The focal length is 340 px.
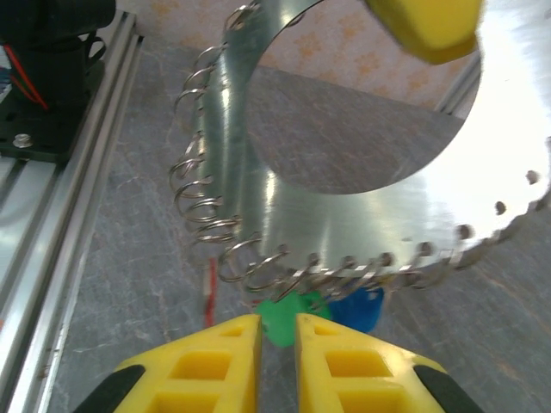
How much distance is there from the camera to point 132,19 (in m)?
0.575

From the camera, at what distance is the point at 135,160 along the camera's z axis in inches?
13.26

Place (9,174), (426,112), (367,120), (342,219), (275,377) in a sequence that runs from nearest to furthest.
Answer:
1. (342,219)
2. (275,377)
3. (9,174)
4. (367,120)
5. (426,112)

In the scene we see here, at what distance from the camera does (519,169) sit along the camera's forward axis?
9.1 cm

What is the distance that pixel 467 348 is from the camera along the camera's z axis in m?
0.306

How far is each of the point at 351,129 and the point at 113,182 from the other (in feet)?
1.235

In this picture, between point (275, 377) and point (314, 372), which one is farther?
point (275, 377)

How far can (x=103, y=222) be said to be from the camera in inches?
10.80

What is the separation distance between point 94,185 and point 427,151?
1.707ft

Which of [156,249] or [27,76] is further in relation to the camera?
[27,76]

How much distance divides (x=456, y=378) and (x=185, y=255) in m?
0.249

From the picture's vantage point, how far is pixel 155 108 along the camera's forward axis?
0.410 meters

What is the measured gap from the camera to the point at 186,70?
0.505m

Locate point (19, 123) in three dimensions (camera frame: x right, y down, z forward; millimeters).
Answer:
(-239, -74, 307)

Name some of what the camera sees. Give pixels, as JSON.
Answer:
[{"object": "green tag", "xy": [281, 320]}, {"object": "blue tag", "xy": [357, 310]}]

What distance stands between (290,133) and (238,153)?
351 millimetres

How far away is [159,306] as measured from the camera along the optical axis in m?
0.240

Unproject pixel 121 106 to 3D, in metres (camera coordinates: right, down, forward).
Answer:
(-0.184, -0.114, 0.392)
